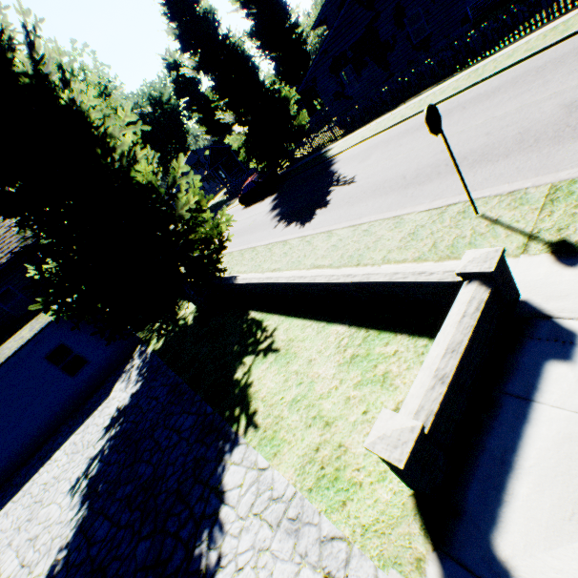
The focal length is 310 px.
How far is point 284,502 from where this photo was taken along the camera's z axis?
428cm

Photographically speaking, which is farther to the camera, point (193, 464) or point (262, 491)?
point (193, 464)

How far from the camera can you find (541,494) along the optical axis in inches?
107

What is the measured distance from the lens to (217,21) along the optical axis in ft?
73.5

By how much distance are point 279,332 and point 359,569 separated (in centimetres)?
490

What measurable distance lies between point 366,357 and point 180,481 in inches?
169

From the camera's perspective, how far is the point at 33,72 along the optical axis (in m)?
8.02

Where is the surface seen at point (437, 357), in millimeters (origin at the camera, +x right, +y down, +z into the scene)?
(1665, 763, 3451)

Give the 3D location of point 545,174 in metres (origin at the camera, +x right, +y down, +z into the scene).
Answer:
(4.95, -2.23, 5.89)

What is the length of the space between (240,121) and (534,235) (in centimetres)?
2429

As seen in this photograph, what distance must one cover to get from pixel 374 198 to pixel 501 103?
4730 millimetres

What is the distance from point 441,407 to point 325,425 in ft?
6.89

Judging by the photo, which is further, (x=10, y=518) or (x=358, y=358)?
(x=10, y=518)

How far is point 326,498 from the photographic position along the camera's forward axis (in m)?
3.96

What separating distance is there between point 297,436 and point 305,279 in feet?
10.9

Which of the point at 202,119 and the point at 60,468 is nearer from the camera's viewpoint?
the point at 60,468

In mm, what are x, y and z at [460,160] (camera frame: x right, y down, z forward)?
(4728, -3549, 8403)

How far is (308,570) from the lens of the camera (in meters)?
3.50

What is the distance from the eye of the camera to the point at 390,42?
20.4 m

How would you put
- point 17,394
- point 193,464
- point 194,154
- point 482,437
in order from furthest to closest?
point 194,154, point 17,394, point 193,464, point 482,437

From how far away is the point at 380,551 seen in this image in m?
3.22

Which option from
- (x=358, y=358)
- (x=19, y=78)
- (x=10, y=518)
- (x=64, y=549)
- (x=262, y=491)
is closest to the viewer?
(x=262, y=491)

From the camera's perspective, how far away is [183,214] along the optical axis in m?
10.4
